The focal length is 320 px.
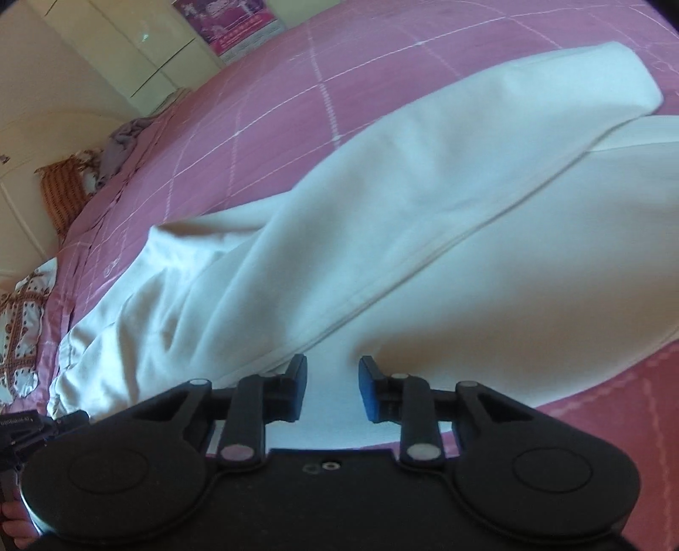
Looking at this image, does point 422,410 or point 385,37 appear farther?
point 385,37

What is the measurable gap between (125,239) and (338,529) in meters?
0.69

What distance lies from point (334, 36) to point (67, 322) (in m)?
0.93

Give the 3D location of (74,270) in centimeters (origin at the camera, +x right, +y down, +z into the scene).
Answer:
(-70.2, -5.3, 64.5)

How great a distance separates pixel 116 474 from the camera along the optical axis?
4.2 centimetres

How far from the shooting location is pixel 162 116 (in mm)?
1085

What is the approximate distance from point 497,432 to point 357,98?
16.15 inches

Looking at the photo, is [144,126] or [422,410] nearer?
[422,410]

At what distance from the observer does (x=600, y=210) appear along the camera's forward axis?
0.15 meters

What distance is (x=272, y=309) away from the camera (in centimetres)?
18.3

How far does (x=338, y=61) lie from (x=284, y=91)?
10.9 centimetres

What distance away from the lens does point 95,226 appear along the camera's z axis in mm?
719

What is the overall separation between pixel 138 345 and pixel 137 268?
0.488 ft

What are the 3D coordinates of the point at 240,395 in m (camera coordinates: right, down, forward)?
(-0.026, 0.030, 0.083)

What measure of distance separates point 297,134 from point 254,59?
2.546 feet

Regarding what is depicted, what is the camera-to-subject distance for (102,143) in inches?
44.10

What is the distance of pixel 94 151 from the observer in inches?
39.54

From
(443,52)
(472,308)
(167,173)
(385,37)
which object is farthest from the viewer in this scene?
(167,173)

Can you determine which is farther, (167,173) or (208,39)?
(208,39)

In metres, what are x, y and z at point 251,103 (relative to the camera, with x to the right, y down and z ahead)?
(-0.157, -0.360, 0.521)

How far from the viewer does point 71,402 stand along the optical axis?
335 millimetres

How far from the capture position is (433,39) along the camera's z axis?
35.2cm

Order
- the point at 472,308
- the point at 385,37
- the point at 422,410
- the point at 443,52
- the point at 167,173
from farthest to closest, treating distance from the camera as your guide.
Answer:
the point at 167,173 → the point at 385,37 → the point at 443,52 → the point at 472,308 → the point at 422,410
